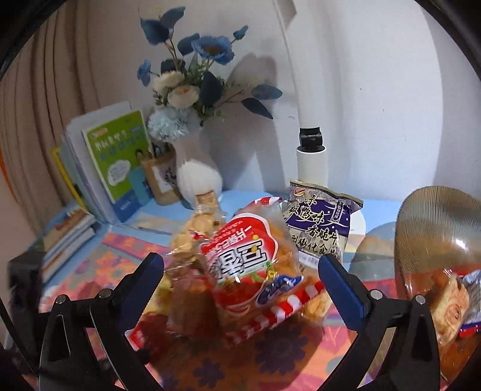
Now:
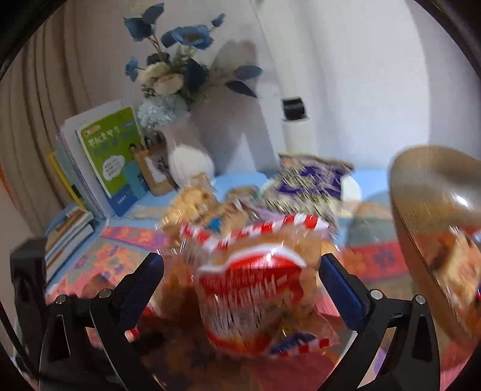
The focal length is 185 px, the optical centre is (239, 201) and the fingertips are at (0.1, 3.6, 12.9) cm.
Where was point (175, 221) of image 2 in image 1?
[185, 249]
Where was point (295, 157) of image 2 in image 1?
[306, 187]
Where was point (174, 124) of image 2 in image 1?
[186, 139]
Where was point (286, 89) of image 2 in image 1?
[304, 117]
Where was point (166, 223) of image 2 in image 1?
[177, 249]
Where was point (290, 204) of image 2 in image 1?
[298, 237]
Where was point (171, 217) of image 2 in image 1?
[181, 245]
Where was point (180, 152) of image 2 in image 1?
[189, 166]
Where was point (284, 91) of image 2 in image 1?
[303, 118]
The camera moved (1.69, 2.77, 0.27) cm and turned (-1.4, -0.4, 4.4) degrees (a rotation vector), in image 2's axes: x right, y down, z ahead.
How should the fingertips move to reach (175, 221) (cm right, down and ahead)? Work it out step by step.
Match in image 1: (185, 249)
Lens distortion: too large to triangulate
Depth: about 20.0 cm
Right of the camera: about -7.3 cm
Down from the camera: about 2.3 cm
From the fingertips = (right, down, depth) - fingertips = (-7.3, 2.3, 20.0) - (0.1, 3.6, 12.9) = (-7.4, -1.3, 7.1) cm
If I closed now, would that point be between the fingertips? no
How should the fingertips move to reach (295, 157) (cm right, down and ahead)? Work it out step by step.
Match in image 1: (306, 187)
Lens distortion: too large to triangulate
Depth: about 23.8 cm
Right of the camera: about 7.5 cm
Down from the camera: about -6.0 cm
From the fingertips = (right, down, depth) - fingertips = (7.5, -6.0, 23.8) - (0.1, 3.6, 12.9) = (7.4, -9.6, 10.9) cm
If I closed now, would that point be between the fingertips? no
